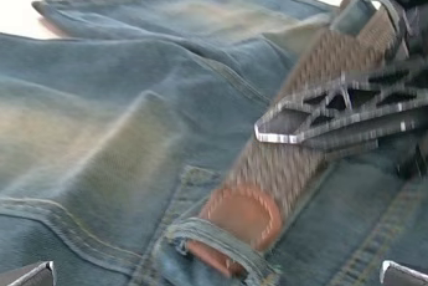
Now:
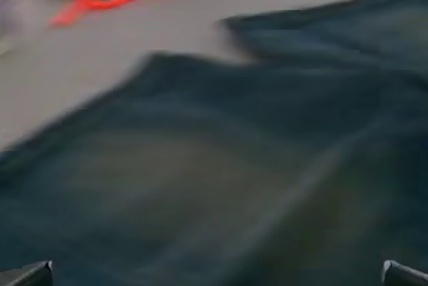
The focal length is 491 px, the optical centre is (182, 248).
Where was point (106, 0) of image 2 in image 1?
out of view
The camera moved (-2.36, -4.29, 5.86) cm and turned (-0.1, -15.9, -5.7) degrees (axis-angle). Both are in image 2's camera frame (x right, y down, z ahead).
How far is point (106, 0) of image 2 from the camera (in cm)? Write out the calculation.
In image 1: out of view, so can't triangulate
Depth ≈ 48.9 cm
